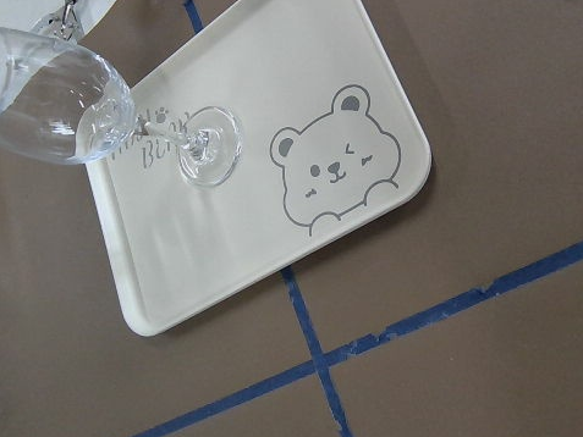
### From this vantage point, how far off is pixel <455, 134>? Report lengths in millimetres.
Pixel <455, 134> sits about 371mm away.

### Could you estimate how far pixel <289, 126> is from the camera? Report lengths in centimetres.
Around 44.3cm.

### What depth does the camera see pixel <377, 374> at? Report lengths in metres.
Around 0.385m.

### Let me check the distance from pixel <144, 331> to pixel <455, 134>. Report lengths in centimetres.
I get 30.5cm.

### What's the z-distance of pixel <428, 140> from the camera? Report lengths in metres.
About 0.380m from the camera.

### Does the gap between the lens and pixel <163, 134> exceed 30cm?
Yes

